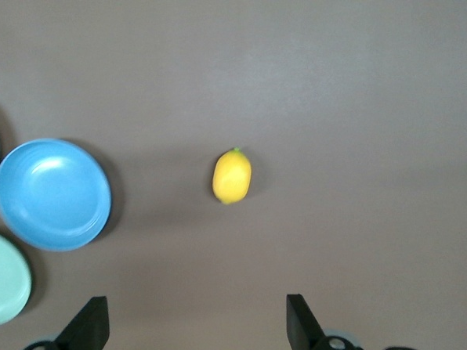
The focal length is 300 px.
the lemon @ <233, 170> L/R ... right
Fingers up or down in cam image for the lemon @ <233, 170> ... up
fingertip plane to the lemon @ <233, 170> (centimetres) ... 33
